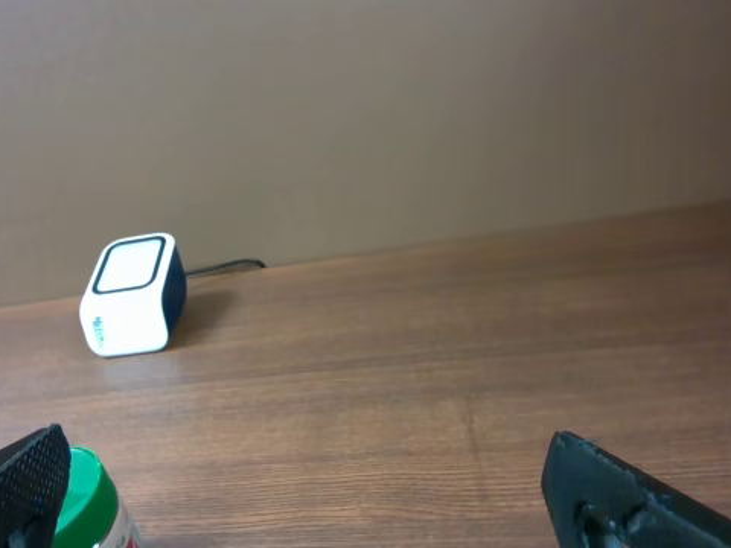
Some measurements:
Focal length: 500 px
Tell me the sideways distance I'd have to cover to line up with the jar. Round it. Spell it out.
Left ten centimetres
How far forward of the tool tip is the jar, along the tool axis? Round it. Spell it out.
Nine centimetres
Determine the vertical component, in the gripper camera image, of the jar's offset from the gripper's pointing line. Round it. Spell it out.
Down thirteen centimetres
